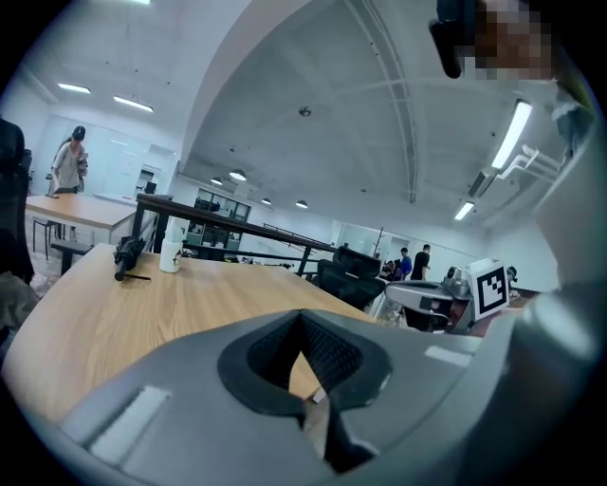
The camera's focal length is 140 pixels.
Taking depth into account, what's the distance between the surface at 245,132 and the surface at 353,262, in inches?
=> 167.4 in.
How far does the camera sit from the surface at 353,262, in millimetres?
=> 901 mm.
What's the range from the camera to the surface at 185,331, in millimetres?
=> 259 mm.
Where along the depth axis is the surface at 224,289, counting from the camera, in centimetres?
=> 52.8 cm.
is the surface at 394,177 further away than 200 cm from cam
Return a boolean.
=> True
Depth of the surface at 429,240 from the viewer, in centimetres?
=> 362.1 cm.
